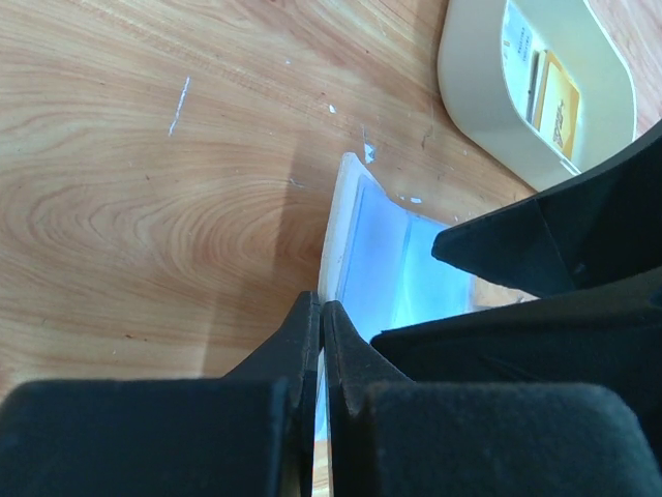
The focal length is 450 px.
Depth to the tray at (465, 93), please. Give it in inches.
9.1 in
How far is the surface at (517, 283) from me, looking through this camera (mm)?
191 mm
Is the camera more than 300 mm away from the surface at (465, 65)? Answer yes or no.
no
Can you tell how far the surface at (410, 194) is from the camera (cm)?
23.9 cm
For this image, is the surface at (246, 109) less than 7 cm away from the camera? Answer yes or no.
no
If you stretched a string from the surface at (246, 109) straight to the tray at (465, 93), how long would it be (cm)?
12.0 cm
